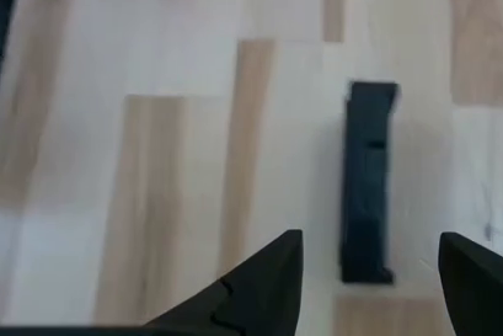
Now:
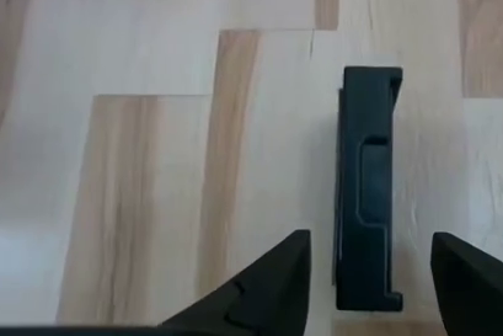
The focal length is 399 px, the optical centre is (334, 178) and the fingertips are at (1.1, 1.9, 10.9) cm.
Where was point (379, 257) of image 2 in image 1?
[376, 241]
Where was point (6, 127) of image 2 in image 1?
[49, 124]
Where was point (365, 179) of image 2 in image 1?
[368, 176]
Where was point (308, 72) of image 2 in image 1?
[316, 79]
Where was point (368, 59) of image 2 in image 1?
[370, 69]
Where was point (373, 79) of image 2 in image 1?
[374, 94]
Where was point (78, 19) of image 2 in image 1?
[110, 24]
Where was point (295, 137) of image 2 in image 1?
[305, 137]
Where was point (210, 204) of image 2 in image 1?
[230, 195]
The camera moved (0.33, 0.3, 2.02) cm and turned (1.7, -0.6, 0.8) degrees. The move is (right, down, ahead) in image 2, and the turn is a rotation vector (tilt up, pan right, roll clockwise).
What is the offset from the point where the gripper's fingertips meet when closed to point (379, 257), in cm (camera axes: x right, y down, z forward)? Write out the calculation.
In image 1: (376, 241)
Lens distortion: small
Corrected for the turn = (376, 241) rotated by (-1.7, 0.6, -0.8) degrees = (381, 253)
Parallax in y = 253 − 257 = -4 px, too small to triangulate
Depth ≈ 9.6 cm
Right of the camera = (x − centre x) × depth / focal length = (379 − 334) × 9.6 / 399 = 1.1 cm
Down from the camera = (y − centre y) × depth / focal length = (257 − 178) × 9.6 / 399 = 1.9 cm
From the fingertips = (right, down, depth) − fingertips = (1.1, 1.9, 9.6) − (1.1, 1.9, 10.9) = (0.0, 0.0, -1.3) cm
Between the fingers? yes
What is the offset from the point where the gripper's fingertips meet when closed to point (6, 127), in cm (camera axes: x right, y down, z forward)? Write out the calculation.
In image 1: (49, 124)
Lens distortion: small
Corrected for the turn = (49, 124) rotated by (-1.7, 0.6, -0.8) degrees = (56, 140)
Parallax in x = 56 − 6 = 50 px
Pixels from centre = 56 − 334 = -278 px
Depth = (focal length × move right − pixels from centre × move ahead) / parallax = (399 × 0.33 − (-278) × 2.02) / 50 = (131.67 − (-561.56)) / 50 = 693.23 / 50 = 13.9 cm
Right of the camera ≈ -11.6 cm
Down from the camera ≈ -1.8 cm
From the fingertips = (right, down, depth) − fingertips = (-11.6, -1.8, 13.9) − (1.1, 1.9, 10.9) = (-12.7, -3.7, 3.0) cm
Between the fingers? no
